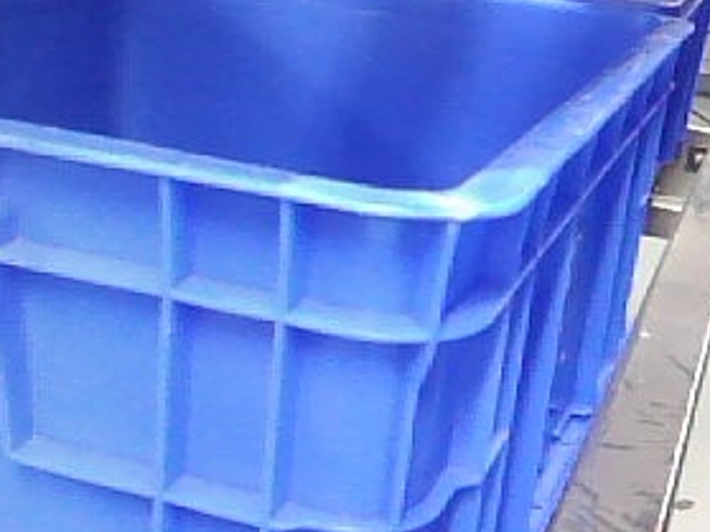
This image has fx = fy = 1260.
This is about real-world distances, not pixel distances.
### I'm wondering how far pixel (321, 439) is from pixel (204, 250).
49mm

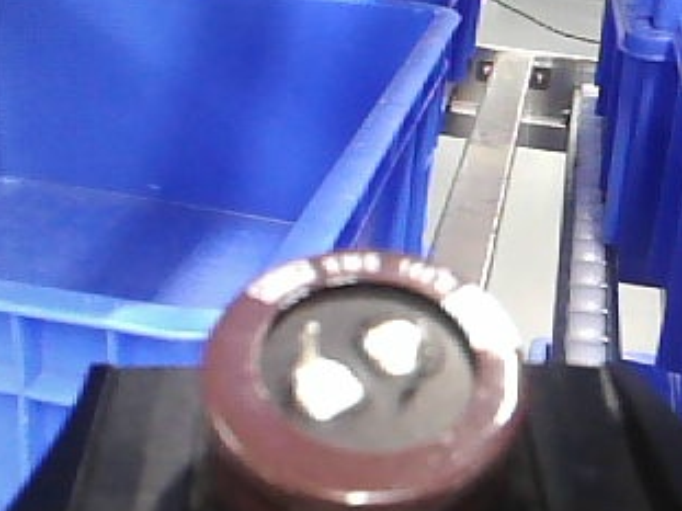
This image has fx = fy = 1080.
### I'm wondering how far pixel (121, 452) is from pixel (601, 384).
46mm

